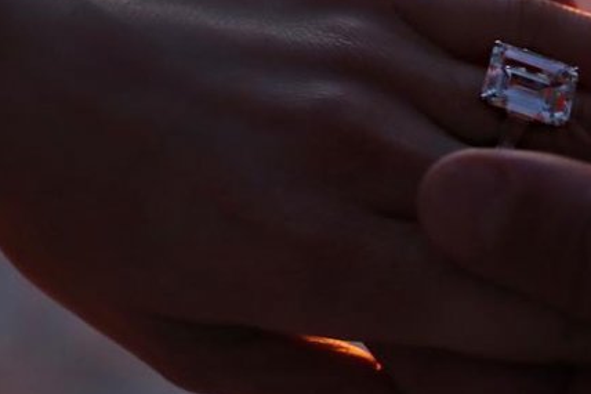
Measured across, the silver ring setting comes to 0.018 m.
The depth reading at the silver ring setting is 0.381 m.
